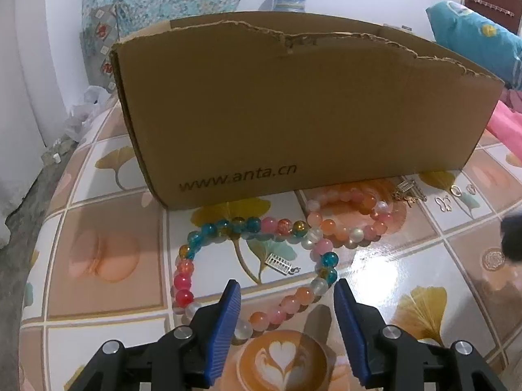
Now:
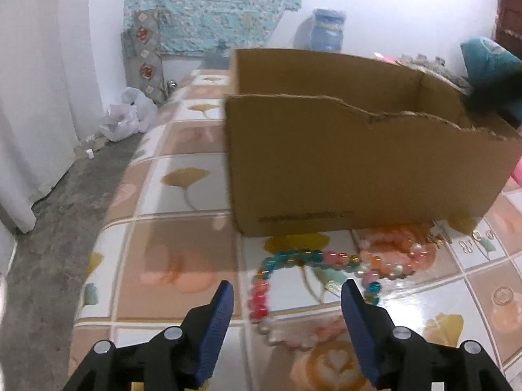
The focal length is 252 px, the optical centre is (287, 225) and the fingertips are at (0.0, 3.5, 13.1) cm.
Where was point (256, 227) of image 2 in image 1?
[179, 196]
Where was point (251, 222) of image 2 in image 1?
[172, 191]
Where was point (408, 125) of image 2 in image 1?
[345, 48]
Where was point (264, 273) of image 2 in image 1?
[187, 250]
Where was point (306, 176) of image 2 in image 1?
[227, 127]
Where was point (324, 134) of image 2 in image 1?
[237, 69]
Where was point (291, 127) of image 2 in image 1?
[195, 67]
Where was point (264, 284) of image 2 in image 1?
[188, 265]
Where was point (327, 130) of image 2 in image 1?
[241, 63]
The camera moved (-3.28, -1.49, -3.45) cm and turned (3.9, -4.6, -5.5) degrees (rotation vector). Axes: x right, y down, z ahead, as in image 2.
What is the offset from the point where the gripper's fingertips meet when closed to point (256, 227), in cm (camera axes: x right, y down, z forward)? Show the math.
In image 1: (179, 196)
Lens distortion: too large to triangulate
Estimated depth: about 19.9 cm
Right of the camera = (x - centre x) * depth / focal length = (256 - 287) * 19.9 / 252 = -2.4 cm
Down from the camera = (y - centre y) * depth / focal length = (227 - 225) * 19.9 / 252 = 0.2 cm
From the fingertips = (right, down, depth) - fingertips = (-2.4, 0.2, 19.9) - (0.0, 3.5, 13.1) = (-2.4, -3.3, 6.8) cm
Between the fingers? no
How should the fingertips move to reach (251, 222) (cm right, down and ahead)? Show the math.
In image 1: (172, 191)
Lens distortion: too large to triangulate
Estimated depth: about 19.5 cm
Right of the camera = (x - centre x) * depth / focal length = (251 - 287) * 19.5 / 252 = -2.8 cm
Down from the camera = (y - centre y) * depth / focal length = (222 - 225) * 19.5 / 252 = -0.2 cm
From the fingertips = (right, down, depth) - fingertips = (-2.8, -0.2, 19.5) - (0.0, 3.5, 13.1) = (-2.8, -3.7, 6.4) cm
Between the fingers? no
